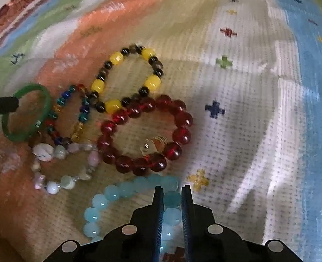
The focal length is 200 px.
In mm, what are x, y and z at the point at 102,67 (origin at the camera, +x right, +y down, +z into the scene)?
(-65, -71, 202)

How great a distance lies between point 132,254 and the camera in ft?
0.198

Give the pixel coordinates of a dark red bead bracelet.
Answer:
(144,132)

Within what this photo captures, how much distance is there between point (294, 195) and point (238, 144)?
0.193 feet

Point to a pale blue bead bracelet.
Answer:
[100,204]

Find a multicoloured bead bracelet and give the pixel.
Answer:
(72, 117)

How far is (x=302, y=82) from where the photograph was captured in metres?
0.154

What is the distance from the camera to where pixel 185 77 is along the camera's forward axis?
0.173 metres

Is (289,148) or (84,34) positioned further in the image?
(84,34)

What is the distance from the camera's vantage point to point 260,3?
23.7 centimetres

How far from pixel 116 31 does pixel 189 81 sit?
0.460ft

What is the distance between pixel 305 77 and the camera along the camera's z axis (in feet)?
0.512

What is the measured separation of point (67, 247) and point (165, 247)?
2.92 inches

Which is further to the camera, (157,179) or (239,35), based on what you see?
(239,35)

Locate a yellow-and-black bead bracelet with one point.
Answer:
(125, 78)

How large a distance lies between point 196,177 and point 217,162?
0.018 metres

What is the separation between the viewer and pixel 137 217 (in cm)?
8.3

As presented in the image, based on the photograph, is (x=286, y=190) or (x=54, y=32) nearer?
(x=286, y=190)

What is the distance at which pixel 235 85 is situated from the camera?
16.1 cm

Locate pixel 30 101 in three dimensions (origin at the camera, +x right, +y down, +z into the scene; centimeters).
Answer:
(-16.1, -4.0, 19.9)

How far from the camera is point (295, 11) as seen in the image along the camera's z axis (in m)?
0.231
